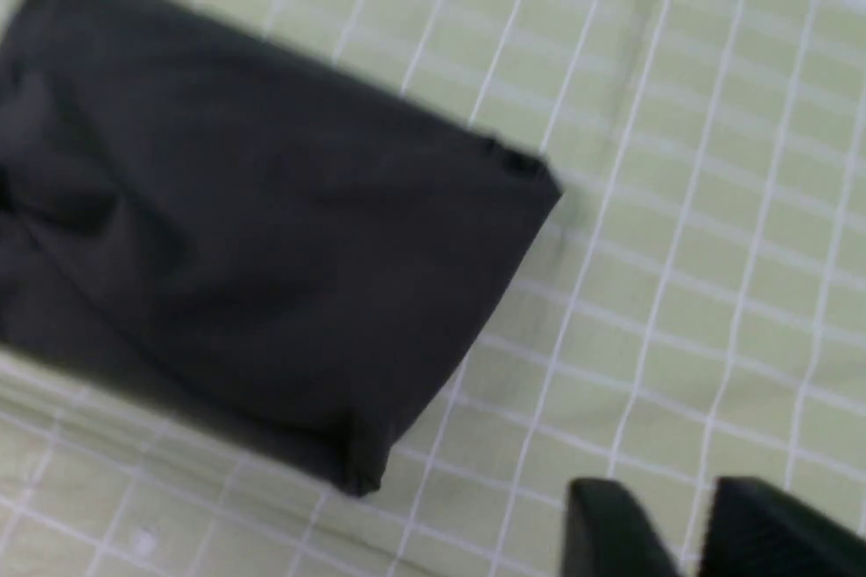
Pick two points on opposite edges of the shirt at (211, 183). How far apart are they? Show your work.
Actual size ≈ 24.3 cm
Opposite edges: (124, 395), (270, 42)
Apparent size = √((270 − 124)² + (395 − 42)²) = 382 px
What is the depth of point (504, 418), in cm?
46.0
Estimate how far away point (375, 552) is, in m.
0.43
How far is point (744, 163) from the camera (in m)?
0.52
